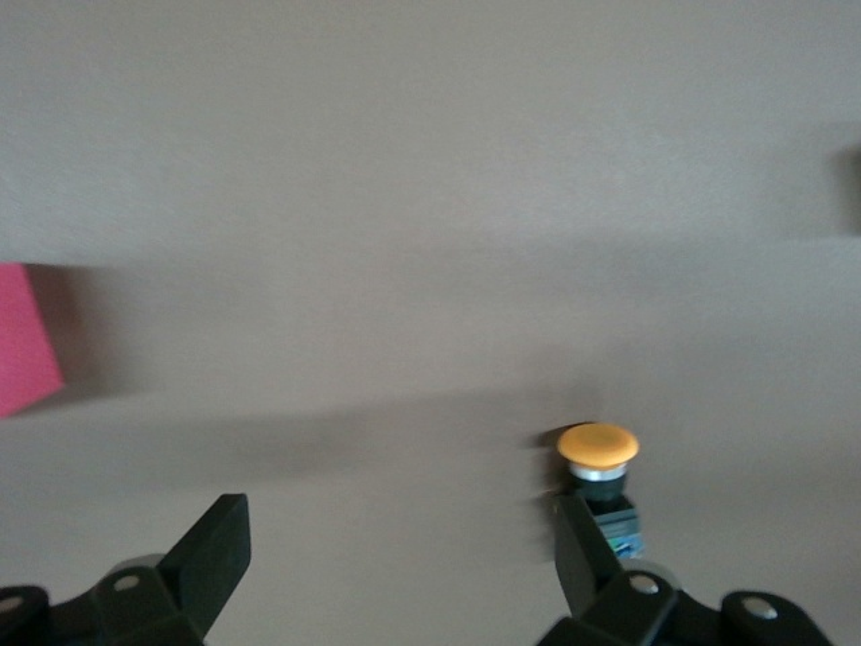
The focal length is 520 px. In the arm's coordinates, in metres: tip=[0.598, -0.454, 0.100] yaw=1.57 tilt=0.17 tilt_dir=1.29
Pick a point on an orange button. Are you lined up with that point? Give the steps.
Orange button: pixel (599, 447)
Where the gripper would land: (380, 422)
Gap right in the picture ≈ 0.109 m
Gap up in the picture ≈ -0.014 m
Picture right, in the arm's axes = (cos(yaw), sin(yaw)) = (cos(1.57), sin(1.57)) = (0.001, 1.000)
Picture up, in the arm's axes = (-sin(yaw), cos(yaw)) = (-1.000, 0.001)
Move = gap right × picture right + gap up × picture up = 0.109 × (0.001, 1.000) + (-0.014) × (-1.000, 0.001) = (0.014, 0.109) m
Goal = tip + move = (0.598, -0.454) + (0.014, 0.109) = (0.612, -0.345) m
Length of the move = √(0.014² + 0.109²) = 0.110 m
Lined up (within 0.02 m)? 0.110 ≥ 0.02, so no
